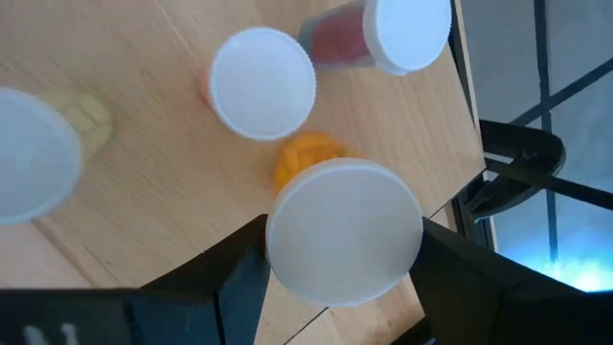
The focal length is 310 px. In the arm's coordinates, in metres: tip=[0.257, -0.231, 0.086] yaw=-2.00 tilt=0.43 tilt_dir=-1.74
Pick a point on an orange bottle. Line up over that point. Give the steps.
Orange bottle: at (341, 235)
Spot straight below the gripper: (339, 226)
Offset right in the picture: about -0.011 m
Offset up in the picture: about 0.006 m (measured parallel to the ground, though from here the point appears below the landing spot)
Picture right, in the arm's axes = (cos(yaw), sin(yaw)) = (cos(-2.00), sin(-2.00)) = (-0.416, -0.909)
Picture up, in the arm's axes = (-sin(yaw), cos(yaw)) = (0.909, -0.416)
Move = offset right * picture right + offset up * picture up = -0.011 * (-0.416, -0.909) + 0.006 * (0.909, -0.416) = (0.010, 0.008) m
Target = tip + move = (0.257, -0.231) + (0.010, 0.008) = (0.267, -0.223) m
Distance to move = sqrt(0.010^2 + 0.008^2) = 0.013 m
Lined up to begin with (within 0.02 m)? 0.013 < 0.02, so yes
